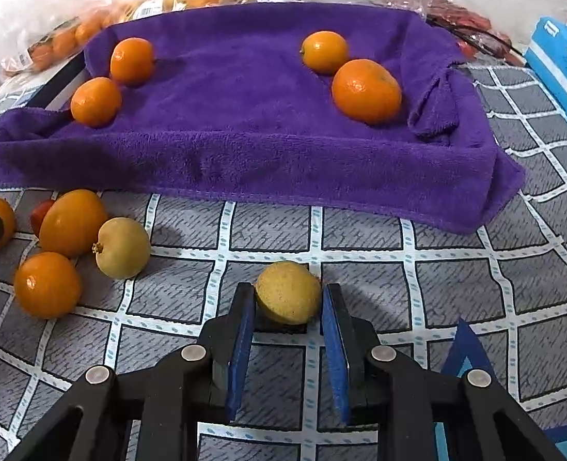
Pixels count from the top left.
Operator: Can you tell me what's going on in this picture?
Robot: A black gripper holds a round yellowish fruit over a grey patterned cloth, with orange fruits and a purple towel nearby.
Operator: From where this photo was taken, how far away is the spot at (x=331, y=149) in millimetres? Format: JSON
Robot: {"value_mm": 127}
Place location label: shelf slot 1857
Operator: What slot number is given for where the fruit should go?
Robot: The fruit should go in shelf slot 1857.
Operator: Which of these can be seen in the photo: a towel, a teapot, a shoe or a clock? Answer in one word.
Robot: Towel
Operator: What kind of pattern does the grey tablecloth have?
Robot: A grid of pale lines
